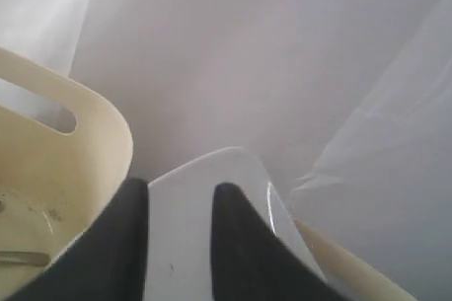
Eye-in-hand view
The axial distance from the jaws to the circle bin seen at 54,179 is 0.253 m.
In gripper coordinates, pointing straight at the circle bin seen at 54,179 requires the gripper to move down.
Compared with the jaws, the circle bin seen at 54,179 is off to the left.
